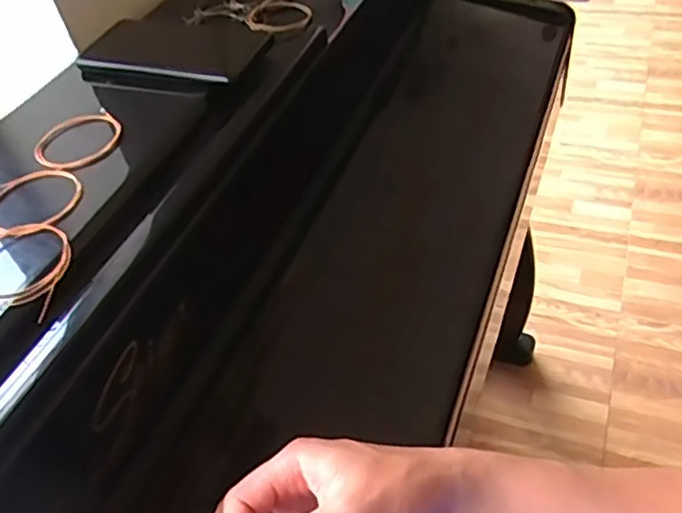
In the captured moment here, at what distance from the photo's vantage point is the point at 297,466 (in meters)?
0.337

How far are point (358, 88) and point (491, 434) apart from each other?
2.419ft

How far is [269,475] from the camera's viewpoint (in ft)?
1.105

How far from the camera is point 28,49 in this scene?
0.693 metres

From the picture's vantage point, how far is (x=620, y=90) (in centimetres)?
189.7

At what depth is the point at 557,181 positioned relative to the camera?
1.716m

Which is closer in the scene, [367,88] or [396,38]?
[396,38]

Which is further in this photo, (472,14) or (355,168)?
(355,168)

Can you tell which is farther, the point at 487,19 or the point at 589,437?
the point at 589,437

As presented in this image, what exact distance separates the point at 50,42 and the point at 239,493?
57.9cm

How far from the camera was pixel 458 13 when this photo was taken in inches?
33.11

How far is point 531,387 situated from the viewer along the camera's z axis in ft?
4.295

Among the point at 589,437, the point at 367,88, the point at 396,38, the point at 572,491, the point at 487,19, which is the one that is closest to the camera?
the point at 572,491

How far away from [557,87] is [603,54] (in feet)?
4.464

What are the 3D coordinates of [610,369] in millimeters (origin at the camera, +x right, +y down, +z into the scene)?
(564, 237, 1303)

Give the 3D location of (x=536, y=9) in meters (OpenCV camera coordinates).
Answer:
(0.247, -0.312, 0.787)

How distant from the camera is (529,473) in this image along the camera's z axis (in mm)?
346

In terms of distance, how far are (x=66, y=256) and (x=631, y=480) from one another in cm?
35.4

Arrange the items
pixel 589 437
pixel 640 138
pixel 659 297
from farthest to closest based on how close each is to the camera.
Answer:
pixel 640 138
pixel 659 297
pixel 589 437

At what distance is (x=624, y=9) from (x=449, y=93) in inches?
62.87

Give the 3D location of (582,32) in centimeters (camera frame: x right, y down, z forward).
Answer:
(84.1, -78.1, 216.6)

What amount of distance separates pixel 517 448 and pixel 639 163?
3.059 feet

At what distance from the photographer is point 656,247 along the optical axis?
149.7 centimetres
